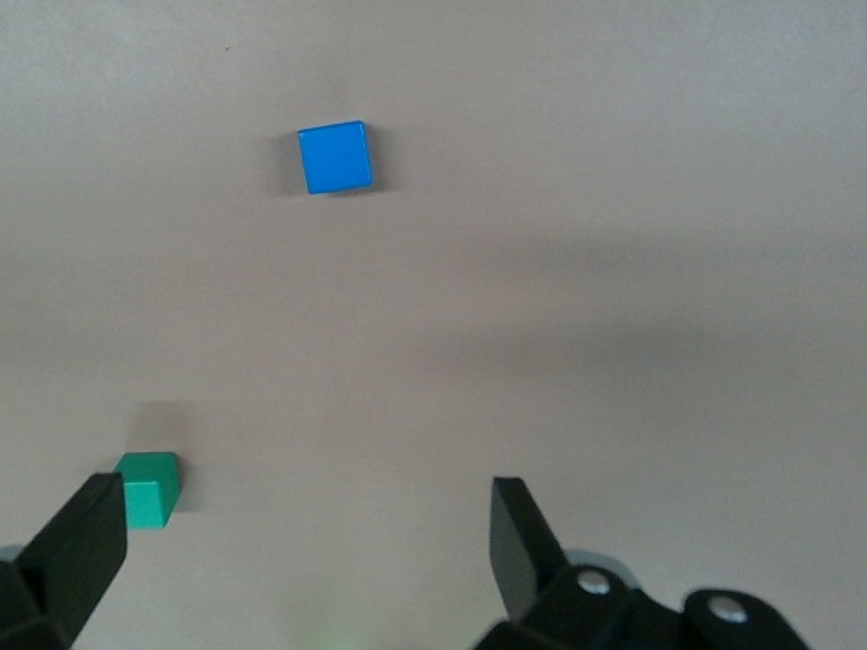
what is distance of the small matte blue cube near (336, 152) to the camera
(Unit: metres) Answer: 0.47 m
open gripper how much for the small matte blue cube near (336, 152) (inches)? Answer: 2 in
